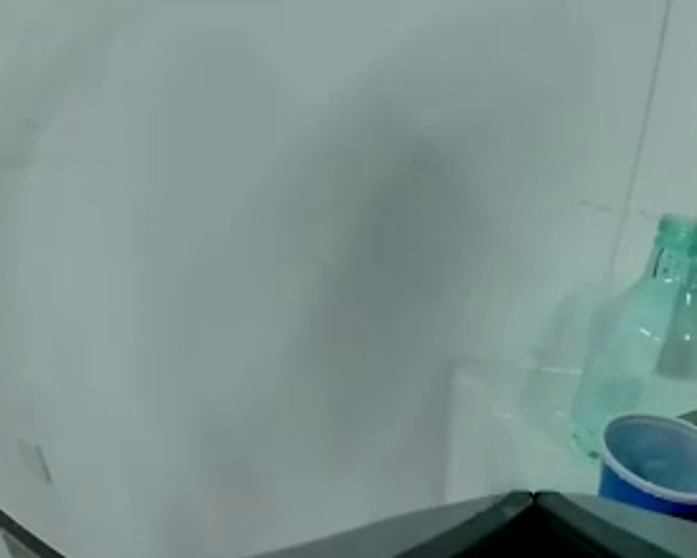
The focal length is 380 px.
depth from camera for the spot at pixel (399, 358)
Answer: 462 mm
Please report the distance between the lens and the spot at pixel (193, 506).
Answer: 619 mm
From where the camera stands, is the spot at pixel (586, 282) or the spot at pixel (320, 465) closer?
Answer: the spot at pixel (586, 282)
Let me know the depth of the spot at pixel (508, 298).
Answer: 408 mm
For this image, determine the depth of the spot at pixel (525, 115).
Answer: 379 mm
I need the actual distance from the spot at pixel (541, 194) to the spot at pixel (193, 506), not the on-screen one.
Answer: 706 mm
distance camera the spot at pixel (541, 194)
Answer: 383 mm
